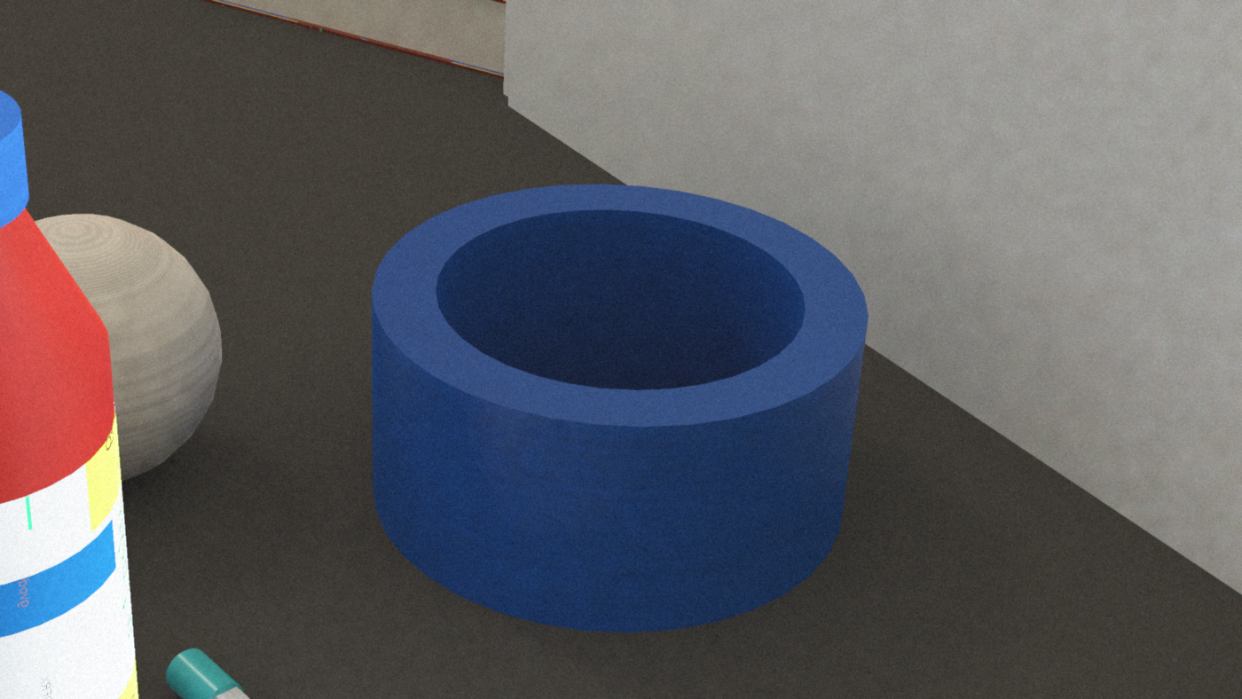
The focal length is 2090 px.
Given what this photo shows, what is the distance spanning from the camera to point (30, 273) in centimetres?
30.5

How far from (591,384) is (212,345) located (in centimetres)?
9.5

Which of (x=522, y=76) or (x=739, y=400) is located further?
(x=522, y=76)

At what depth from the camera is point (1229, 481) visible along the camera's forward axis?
427 millimetres

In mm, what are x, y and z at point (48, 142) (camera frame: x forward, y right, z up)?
(586, -161, 58)

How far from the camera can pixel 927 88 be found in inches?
18.56

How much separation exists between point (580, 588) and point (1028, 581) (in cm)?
9.6

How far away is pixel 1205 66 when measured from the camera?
0.41 m

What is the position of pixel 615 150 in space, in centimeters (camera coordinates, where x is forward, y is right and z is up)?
(58.3, -0.2, 5.6)

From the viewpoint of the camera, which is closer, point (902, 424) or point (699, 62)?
point (902, 424)

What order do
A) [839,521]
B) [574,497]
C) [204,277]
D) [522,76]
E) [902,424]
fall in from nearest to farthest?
1. [574,497]
2. [839,521]
3. [902,424]
4. [204,277]
5. [522,76]

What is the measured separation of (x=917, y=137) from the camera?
0.48 m

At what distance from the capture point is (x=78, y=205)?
554mm

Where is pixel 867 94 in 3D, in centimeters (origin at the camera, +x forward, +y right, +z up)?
(48.9, 5.8, 6.0)

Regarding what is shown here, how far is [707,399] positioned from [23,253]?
139mm

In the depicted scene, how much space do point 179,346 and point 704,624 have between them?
11.9cm

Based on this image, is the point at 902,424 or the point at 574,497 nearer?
the point at 574,497

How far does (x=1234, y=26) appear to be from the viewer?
1.301 feet

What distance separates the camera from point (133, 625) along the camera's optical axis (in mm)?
403

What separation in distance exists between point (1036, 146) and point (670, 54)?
13.2 centimetres

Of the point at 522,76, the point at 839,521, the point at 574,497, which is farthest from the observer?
the point at 522,76

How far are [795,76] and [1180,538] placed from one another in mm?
147

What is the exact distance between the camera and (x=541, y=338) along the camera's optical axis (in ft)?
1.56
